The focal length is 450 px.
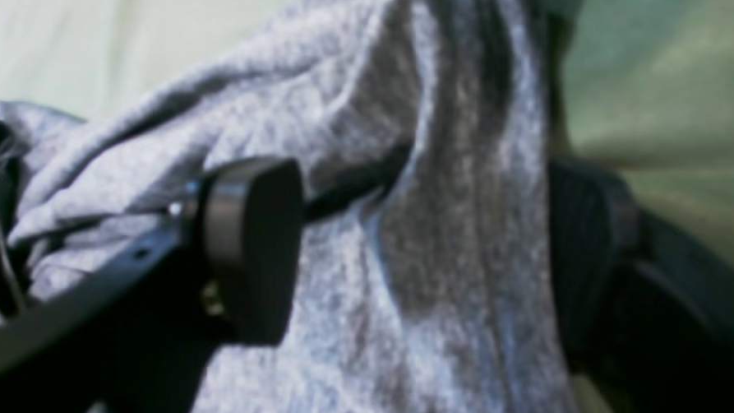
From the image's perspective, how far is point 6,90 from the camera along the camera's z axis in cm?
34.2

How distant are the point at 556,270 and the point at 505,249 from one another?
1.4 centimetres

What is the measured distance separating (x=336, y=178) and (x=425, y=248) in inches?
1.09

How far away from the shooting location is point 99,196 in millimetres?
167

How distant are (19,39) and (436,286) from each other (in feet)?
1.242

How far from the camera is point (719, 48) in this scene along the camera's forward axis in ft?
0.314

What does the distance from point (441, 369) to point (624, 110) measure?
0.260ft

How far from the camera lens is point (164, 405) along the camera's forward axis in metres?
0.077

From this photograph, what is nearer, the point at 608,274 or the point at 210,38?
the point at 608,274

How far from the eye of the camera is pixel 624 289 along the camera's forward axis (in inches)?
2.82

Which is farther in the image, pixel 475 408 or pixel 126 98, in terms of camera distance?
pixel 126 98

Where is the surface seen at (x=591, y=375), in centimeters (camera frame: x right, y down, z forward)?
(5.2, 3.9, 9.8)

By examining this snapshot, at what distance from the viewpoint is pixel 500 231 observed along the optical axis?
0.334 ft

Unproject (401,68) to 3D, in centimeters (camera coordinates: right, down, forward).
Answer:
(0.9, -3.6, 11.7)

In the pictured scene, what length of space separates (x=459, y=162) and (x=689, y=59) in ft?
0.194

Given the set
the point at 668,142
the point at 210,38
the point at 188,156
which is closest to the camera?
the point at 668,142

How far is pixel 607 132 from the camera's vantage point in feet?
0.351

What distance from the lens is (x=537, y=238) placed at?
9.5 centimetres

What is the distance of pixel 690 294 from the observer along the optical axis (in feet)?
0.191

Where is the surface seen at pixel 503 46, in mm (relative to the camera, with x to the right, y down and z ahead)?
(37, -43, 118)

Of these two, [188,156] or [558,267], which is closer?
[558,267]

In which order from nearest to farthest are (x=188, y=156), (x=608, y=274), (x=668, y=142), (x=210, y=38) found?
(x=608, y=274), (x=668, y=142), (x=188, y=156), (x=210, y=38)

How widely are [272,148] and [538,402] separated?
0.087m
